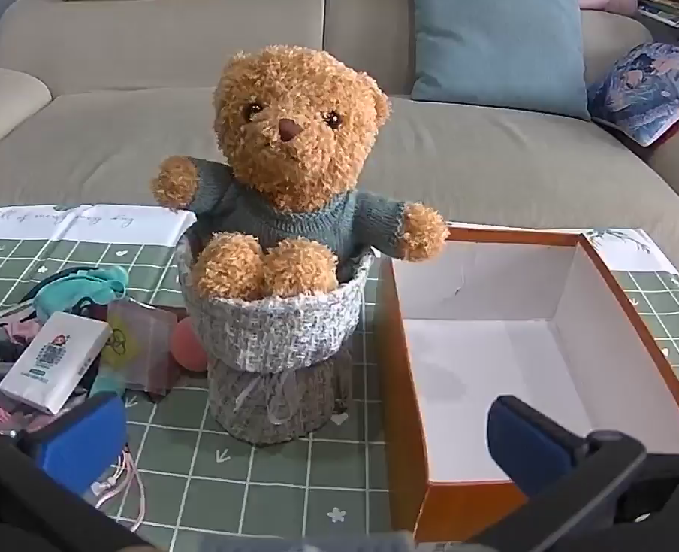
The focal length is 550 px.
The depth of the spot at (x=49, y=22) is 127.1 cm.
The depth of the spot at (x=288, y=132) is 33.2 cm.
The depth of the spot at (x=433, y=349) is 55.3 cm.
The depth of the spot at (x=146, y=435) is 44.4 cm.
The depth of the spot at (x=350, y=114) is 35.5 cm.
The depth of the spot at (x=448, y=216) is 81.6 cm.
